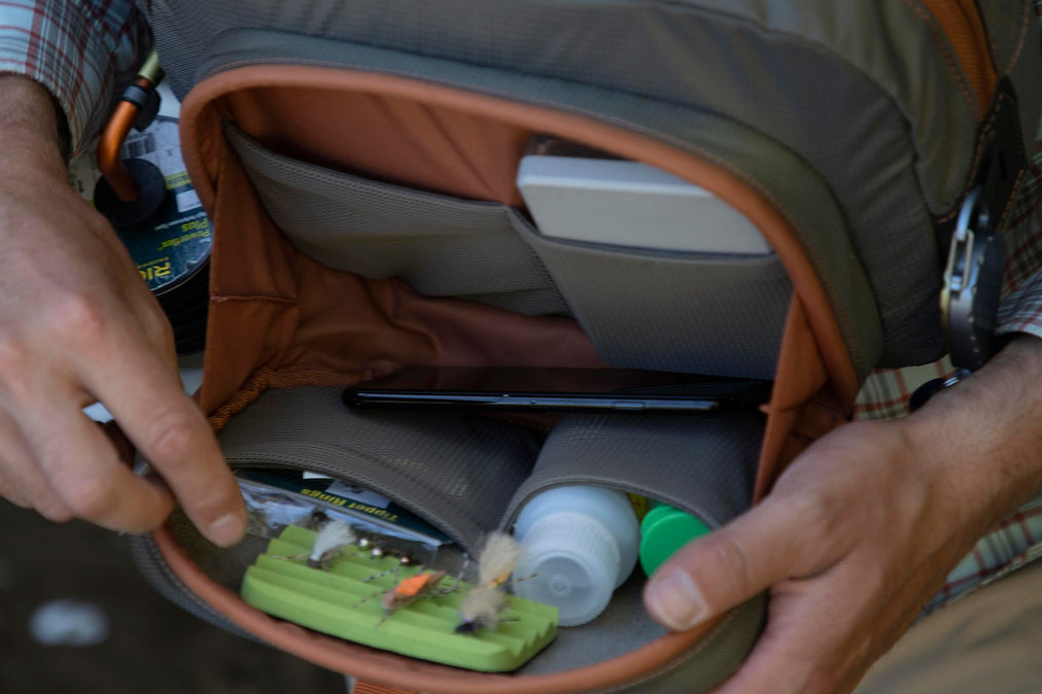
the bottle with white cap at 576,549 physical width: 39 millimeters
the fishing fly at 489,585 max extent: 34 millimeters
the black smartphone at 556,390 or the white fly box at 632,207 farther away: the black smartphone
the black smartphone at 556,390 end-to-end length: 147 millimeters
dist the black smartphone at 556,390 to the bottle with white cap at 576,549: 78 millimeters
